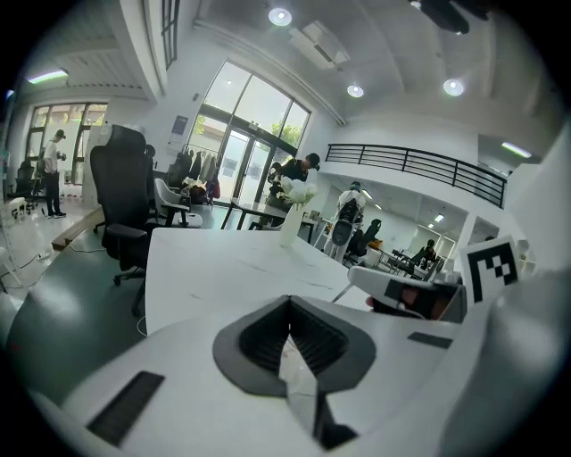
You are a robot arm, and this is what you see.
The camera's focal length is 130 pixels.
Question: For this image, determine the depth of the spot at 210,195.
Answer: Close to 3268 mm.

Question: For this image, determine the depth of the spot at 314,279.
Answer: Close to 427 mm.

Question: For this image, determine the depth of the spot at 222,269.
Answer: Close to 327 mm.

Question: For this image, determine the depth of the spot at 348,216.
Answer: Close to 2171 mm.

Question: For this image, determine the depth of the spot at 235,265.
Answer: Close to 364 mm.

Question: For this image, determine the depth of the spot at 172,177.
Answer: Close to 2428 mm.

